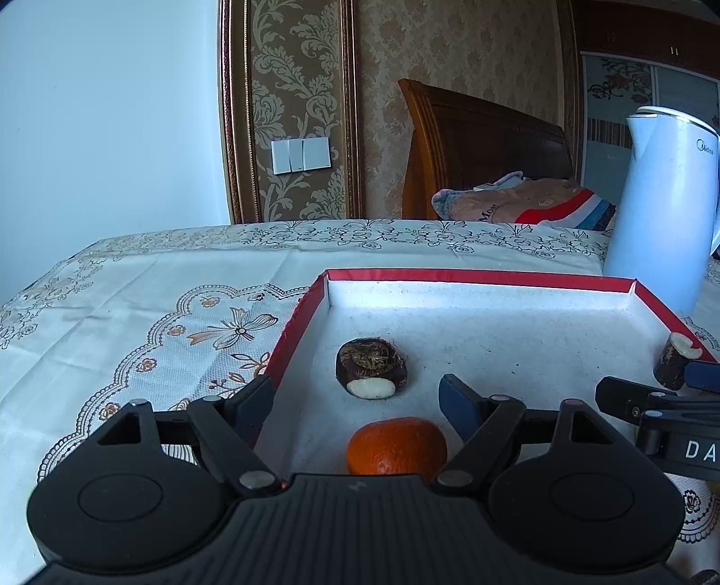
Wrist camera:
Suppose we store range-from-camera for the brown peeled-end corm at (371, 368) and the orange at (393, 445). Which gets the maximum of the two ranges, the orange at (393, 445) or the brown peeled-end corm?
Answer:
the brown peeled-end corm
Dragging both straight at the camera, does the orange at (393, 445) reach it before the brown peeled-end corm?
Answer:
yes
